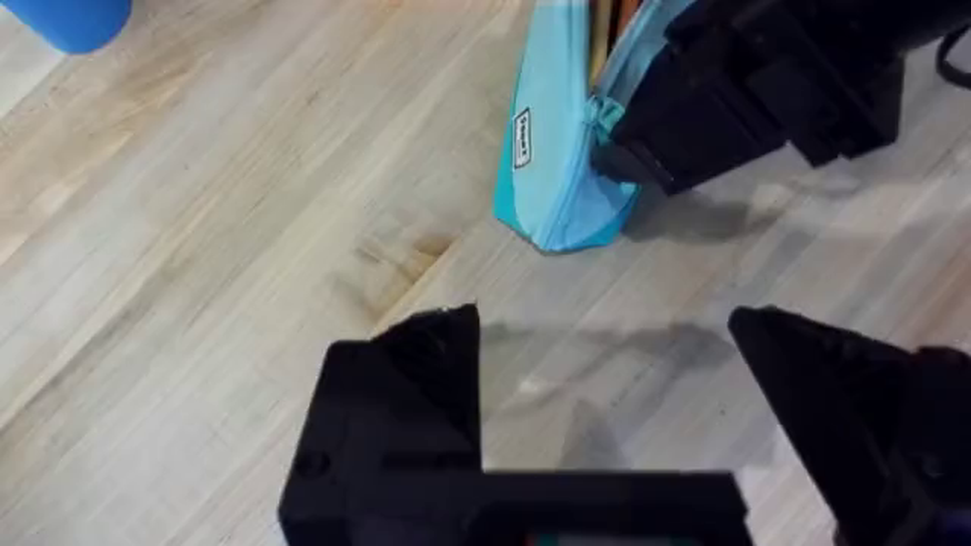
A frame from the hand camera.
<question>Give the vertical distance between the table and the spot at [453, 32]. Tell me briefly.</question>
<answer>Its height is 0.0 cm.</answer>
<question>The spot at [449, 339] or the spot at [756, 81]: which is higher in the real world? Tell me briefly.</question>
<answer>It's the spot at [449, 339].</answer>
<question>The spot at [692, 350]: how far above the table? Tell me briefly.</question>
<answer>It's 0.0 cm up.</answer>
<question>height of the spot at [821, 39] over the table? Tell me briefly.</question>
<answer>Its height is 17.7 cm.</answer>
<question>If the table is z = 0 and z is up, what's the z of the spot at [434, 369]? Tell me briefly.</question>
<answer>It's 21.4 cm up.</answer>
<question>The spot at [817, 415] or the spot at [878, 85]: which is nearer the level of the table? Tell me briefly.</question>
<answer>It's the spot at [878, 85].</answer>
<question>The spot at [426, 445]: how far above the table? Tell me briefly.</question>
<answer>Its height is 24.1 cm.</answer>
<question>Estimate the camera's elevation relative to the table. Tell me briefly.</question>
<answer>It's 34.1 cm up.</answer>
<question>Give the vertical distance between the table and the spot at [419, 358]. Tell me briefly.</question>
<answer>Its height is 21.2 cm.</answer>
